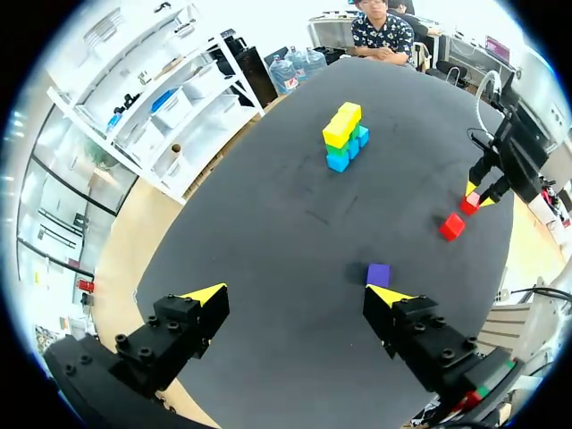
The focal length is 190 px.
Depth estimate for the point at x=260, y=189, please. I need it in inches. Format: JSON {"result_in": 14.7}
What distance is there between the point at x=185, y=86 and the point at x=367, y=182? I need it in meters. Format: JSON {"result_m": 1.532}
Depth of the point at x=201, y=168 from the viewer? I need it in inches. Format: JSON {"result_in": 55.5}
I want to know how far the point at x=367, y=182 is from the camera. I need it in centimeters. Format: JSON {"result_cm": 31.1}
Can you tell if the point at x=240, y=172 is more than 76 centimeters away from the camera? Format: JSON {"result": false}
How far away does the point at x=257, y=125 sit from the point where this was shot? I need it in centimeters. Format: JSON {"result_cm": 46.9}
